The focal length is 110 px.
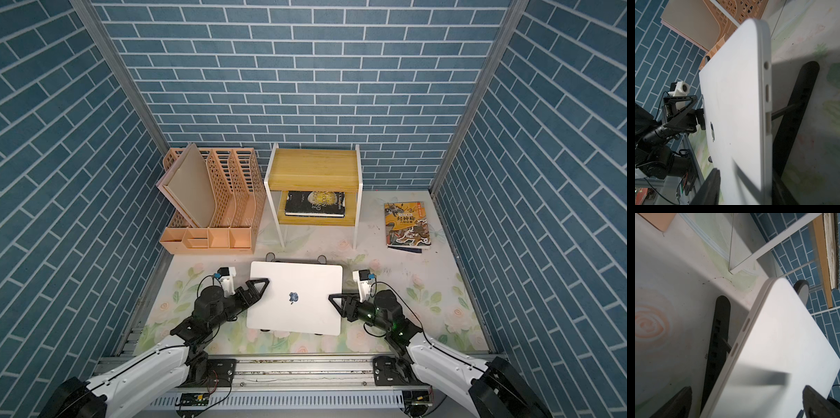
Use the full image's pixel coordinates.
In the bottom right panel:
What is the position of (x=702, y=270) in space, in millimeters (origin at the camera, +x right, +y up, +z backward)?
(-51, 62, -178)

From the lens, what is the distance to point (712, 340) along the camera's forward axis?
154 mm

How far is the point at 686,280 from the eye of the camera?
0.508 feet

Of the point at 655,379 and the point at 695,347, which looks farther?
the point at 695,347

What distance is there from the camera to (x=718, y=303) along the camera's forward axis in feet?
0.594

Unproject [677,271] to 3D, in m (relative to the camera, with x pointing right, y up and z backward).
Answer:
(-0.072, 0.049, -0.148)

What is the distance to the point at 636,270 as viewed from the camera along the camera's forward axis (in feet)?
0.389

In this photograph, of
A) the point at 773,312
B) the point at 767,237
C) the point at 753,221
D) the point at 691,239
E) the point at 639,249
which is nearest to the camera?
the point at 773,312

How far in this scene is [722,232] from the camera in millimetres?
241

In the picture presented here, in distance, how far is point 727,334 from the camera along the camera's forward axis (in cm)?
17.5

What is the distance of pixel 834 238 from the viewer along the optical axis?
0.187m

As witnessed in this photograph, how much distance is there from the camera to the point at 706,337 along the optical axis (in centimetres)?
15.5

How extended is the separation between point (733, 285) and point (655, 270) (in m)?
0.128

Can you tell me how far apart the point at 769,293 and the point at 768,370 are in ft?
0.168

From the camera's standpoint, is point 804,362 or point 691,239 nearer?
point 804,362

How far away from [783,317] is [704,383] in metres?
0.117
